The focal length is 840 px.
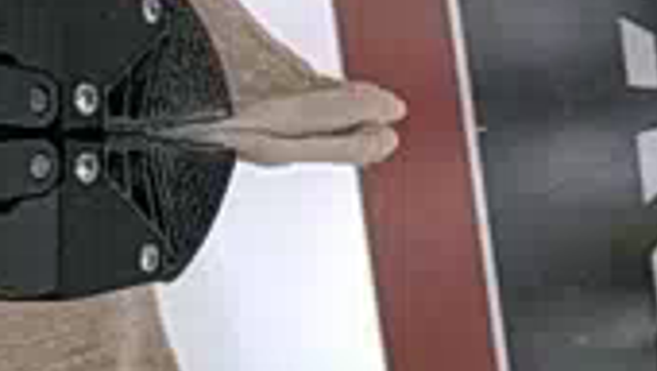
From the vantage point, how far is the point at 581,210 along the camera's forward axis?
14.642ft

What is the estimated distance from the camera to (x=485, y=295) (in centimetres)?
301.5

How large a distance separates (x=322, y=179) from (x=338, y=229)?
0.030 meters

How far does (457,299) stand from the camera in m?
2.800

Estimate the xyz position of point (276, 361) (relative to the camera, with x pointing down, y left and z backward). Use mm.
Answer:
(84, 22, -424)

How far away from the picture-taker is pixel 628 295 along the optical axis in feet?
17.138

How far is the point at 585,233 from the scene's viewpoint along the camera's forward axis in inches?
175.43

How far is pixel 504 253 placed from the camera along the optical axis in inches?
129.24

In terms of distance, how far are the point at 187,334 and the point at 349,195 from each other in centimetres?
15.3

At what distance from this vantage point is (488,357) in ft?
9.852

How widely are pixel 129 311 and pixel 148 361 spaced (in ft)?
0.074

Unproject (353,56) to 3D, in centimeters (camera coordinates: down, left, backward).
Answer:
(-35.8, -7.5, -234.3)

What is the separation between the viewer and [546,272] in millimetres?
3737

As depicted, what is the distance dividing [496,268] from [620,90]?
3.304m

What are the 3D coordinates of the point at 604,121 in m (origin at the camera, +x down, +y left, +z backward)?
(-0.415, -1.817, -5.320)

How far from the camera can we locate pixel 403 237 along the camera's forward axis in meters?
2.507
